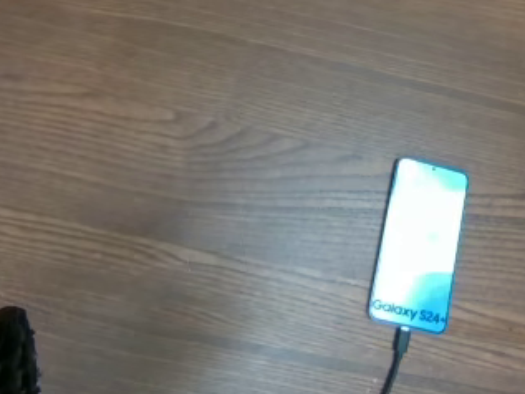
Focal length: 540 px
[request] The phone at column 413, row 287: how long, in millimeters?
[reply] 157 millimeters
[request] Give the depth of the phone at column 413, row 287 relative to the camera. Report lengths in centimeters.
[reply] 50.4 centimeters
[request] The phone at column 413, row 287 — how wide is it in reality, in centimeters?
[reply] 7.5 centimeters
